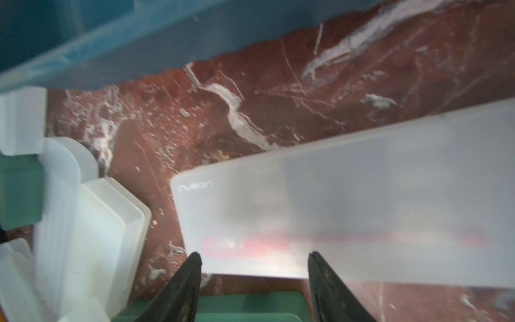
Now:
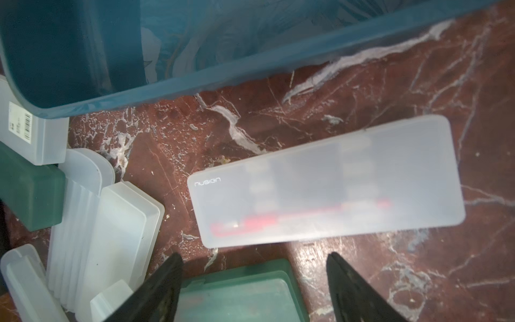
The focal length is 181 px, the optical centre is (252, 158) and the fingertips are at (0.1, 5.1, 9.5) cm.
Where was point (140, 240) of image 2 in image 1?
[118, 251]
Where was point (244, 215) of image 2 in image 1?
[244, 233]
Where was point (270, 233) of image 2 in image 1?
[279, 263]
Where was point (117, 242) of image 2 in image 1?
[95, 250]
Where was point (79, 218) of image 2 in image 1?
[59, 217]
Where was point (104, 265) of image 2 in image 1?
[83, 274]
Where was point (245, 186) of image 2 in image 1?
[244, 193]
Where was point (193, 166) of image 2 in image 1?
[184, 162]
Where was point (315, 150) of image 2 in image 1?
[350, 145]
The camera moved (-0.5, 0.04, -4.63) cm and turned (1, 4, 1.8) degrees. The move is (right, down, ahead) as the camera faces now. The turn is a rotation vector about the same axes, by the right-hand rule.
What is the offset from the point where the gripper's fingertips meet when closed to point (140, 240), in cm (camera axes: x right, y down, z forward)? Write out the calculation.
Match in image 1: (118, 251)
Lens distortion: small
Without the rotation = (118, 251) rotated by (-1, -4, -1.8) degrees = (99, 265)
Disparity in x = 99 - 140 = -41 px
Pixels from centre = 99 - 252 = -153 px
Depth = (focal length * move right - pixels from centre * move ahead) / disparity = (181 * (-0.5) - (-153) * (-4.63)) / (-41) = (-90.5 - 708.39) / (-41) = -798.89 / (-41) = 19.5 cm
Right of the camera: about -12.1 cm
Down from the camera: about 8.2 cm
Offset = (right, down, depth) - fingertips = (-12.1, 8.2, 19.5) - (0.1, 5.1, 9.5) = (-12.2, 3.1, 10.0) cm
Is that point where the fingertips would close? no
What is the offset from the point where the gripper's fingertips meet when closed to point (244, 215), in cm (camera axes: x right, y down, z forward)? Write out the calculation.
Match in image 1: (244, 233)
Lens distortion: small
Without the rotation = (244, 233) rotated by (-1, -4, -1.8) degrees = (234, 238)
Disparity in y = 238 - 215 = 23 px
Pixels from centre = 238 - 158 = 80 px
Depth = (focal length * move down - pixels from centre * move ahead) / disparity = (181 * 0.04 - 80 * (-4.63)) / 23 = (7.24 - (-370.4)) / 23 = 377.64 / 23 = 16.4 cm
Right of the camera: about -0.7 cm
Down from the camera: about 4.8 cm
Offset = (right, down, depth) - fingertips = (-0.7, 4.8, 16.4) - (0.1, 5.1, 9.5) = (-0.8, -0.3, 6.9) cm
Is that point where the fingertips would close? no
